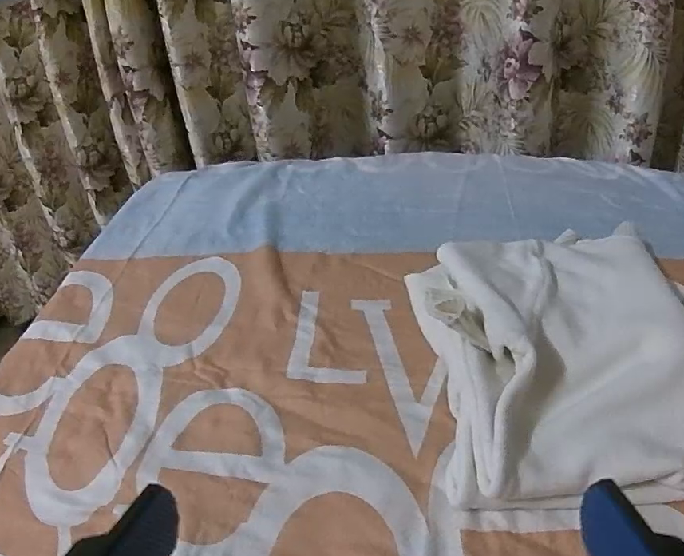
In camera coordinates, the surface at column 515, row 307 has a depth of 33.4 cm.
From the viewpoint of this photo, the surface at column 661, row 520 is 23.4 cm away.
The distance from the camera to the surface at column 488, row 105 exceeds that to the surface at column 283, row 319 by 37.6 cm.
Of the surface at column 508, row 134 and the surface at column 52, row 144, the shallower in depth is the surface at column 508, row 134.
